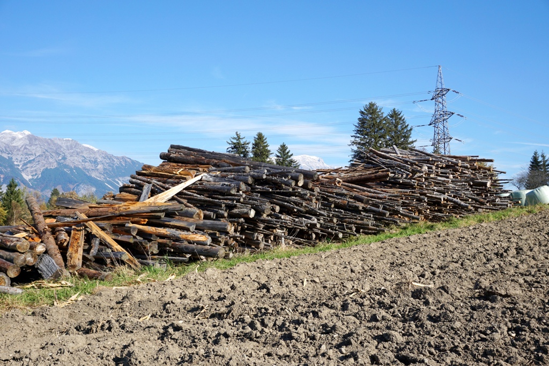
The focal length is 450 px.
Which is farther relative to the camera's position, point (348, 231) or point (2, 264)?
point (348, 231)

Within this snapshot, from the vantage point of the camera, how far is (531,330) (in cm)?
379

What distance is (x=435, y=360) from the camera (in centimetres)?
343

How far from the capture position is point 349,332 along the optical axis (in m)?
4.01

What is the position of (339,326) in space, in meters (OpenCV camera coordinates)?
(0.59, 1.32, 4.13)

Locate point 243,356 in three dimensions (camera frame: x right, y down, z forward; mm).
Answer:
(-258, 1427, 3688)

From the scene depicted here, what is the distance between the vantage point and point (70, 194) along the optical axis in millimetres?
44500

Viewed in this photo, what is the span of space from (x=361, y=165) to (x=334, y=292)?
37.5 ft

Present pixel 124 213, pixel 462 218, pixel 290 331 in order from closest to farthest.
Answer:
pixel 290 331 → pixel 124 213 → pixel 462 218

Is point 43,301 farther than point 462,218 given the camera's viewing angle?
No

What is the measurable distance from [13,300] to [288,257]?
4.66m

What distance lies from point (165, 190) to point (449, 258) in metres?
6.73

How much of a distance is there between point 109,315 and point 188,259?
340 centimetres

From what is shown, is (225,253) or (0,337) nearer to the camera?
(0,337)

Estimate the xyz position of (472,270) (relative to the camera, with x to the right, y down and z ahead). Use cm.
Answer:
(252, 112, 573)

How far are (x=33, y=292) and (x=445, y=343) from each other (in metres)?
6.04

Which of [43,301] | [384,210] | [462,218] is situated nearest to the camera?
[43,301]

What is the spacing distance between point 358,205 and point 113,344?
8.79 meters

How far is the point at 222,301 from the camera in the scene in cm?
536

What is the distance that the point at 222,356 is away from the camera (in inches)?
146

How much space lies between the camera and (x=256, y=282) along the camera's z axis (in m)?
6.28

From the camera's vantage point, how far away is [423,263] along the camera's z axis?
258 inches

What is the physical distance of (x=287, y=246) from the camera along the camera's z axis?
10.6 metres
